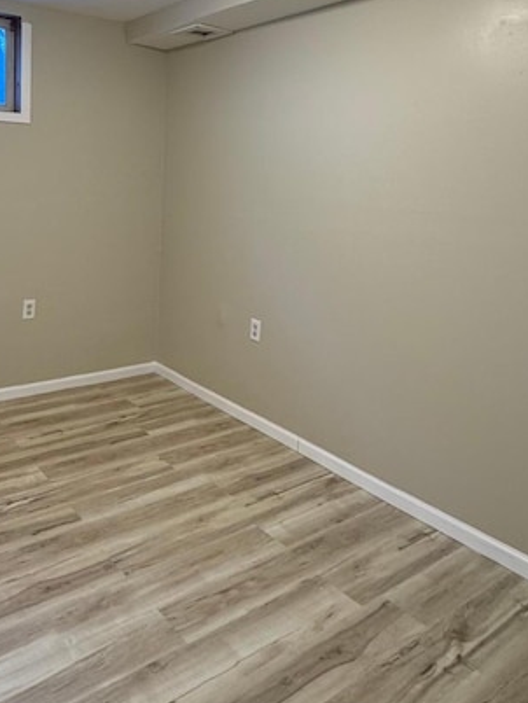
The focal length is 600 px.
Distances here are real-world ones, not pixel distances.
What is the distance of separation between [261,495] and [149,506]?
0.51 m

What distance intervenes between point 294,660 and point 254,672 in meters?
0.13

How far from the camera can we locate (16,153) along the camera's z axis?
3173 mm

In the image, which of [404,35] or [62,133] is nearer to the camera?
[404,35]

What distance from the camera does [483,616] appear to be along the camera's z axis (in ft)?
7.67

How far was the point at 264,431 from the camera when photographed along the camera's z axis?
3509 mm

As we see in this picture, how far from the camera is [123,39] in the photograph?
3.42 m

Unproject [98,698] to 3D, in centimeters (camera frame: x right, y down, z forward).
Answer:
(-47, 90, 178)

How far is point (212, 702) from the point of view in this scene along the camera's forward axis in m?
1.84

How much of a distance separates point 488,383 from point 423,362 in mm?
272

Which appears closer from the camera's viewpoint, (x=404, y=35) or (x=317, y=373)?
(x=404, y=35)

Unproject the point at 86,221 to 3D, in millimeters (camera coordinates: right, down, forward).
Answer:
(-1147, -853, 3616)

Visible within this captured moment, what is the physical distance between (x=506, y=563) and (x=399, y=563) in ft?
1.32

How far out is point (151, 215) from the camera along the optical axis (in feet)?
12.9

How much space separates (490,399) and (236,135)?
6.17 feet

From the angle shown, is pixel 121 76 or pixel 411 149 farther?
pixel 121 76

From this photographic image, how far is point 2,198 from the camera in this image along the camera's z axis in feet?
10.5

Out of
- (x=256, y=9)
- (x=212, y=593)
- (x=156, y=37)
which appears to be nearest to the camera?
(x=212, y=593)

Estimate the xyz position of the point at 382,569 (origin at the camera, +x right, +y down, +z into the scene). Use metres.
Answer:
(0.40, 0.75, 2.51)

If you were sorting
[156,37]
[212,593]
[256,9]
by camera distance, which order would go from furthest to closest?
[156,37]
[256,9]
[212,593]

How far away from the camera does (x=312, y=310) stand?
10.3ft

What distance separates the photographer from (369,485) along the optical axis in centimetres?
304

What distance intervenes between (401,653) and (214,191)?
95.9 inches
